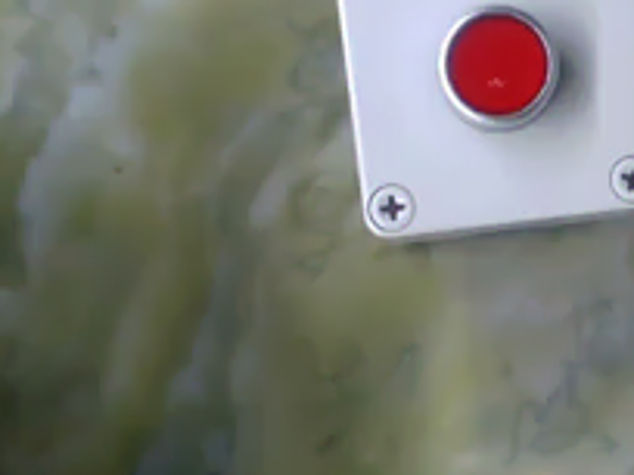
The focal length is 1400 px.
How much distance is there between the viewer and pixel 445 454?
421 mm

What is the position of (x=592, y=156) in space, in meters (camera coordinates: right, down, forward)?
(0.067, -0.020, 0.338)

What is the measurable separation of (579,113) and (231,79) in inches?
5.11

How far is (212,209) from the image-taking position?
1.413 ft

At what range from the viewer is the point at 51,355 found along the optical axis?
43.4cm

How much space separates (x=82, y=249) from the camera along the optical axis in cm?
43.4

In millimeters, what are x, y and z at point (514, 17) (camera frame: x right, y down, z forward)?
(46, -52, 328)

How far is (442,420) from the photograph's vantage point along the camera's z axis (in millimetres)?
422

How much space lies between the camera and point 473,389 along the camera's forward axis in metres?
0.421

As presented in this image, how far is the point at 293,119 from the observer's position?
429mm

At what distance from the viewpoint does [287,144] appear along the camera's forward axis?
0.429 metres

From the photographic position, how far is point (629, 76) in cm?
33.8

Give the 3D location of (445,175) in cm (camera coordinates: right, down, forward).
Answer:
(3.1, -1.5, 34.2)

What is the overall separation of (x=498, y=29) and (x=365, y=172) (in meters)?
0.048

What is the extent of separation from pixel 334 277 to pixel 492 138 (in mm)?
101

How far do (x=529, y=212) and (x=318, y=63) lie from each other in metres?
0.113
